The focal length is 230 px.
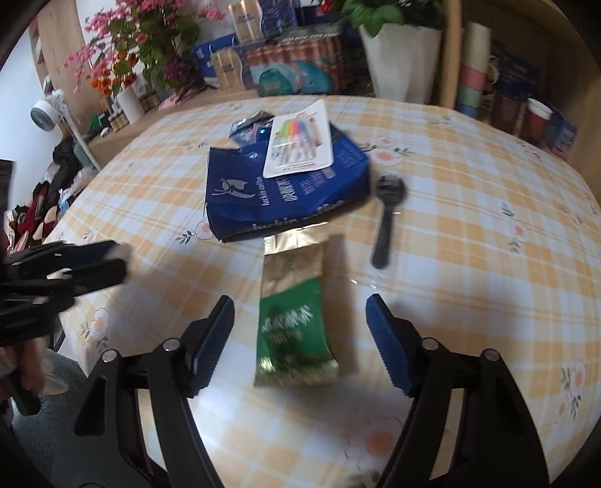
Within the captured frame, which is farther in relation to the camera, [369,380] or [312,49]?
[312,49]

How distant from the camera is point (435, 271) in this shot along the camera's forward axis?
0.504 feet

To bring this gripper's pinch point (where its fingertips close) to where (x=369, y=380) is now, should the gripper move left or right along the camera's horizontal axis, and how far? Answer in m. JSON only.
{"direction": "right", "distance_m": 0.041}

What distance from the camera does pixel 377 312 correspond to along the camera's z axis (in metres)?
0.10

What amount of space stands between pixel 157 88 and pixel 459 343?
1330mm

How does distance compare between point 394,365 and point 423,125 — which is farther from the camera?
point 423,125

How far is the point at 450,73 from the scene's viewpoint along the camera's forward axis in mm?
266

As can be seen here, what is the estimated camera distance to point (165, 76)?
0.68m

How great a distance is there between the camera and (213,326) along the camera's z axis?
0.09 meters

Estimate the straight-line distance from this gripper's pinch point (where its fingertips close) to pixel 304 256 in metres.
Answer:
0.04

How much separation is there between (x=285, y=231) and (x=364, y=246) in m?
0.07

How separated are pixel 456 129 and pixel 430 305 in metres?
0.31

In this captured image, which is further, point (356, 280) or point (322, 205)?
point (322, 205)

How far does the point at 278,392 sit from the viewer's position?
0.12 m

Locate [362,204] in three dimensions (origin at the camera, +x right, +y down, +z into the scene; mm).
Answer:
(56, -33, 204)

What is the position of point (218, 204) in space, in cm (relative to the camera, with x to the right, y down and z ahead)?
(-6.4, -2.8, 17.1)

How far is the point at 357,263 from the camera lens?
169 mm

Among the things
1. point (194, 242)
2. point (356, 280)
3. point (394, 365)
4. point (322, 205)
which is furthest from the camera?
point (194, 242)

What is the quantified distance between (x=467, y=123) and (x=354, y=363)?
42.7 centimetres

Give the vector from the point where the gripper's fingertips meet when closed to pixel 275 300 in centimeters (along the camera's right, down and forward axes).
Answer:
(-1.7, 0.1, 1.3)

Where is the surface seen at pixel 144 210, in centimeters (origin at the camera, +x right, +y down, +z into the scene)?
(-21.1, -4.1, 25.7)

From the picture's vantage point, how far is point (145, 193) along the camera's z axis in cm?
28.3

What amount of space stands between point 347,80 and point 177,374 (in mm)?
608

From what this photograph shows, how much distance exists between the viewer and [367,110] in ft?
1.10

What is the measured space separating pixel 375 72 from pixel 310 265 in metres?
0.45

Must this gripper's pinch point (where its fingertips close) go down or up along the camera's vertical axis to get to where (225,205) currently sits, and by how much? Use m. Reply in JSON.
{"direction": "up", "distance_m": 0.064}

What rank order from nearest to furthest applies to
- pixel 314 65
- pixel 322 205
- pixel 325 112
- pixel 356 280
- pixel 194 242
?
pixel 356 280 → pixel 322 205 → pixel 194 242 → pixel 325 112 → pixel 314 65
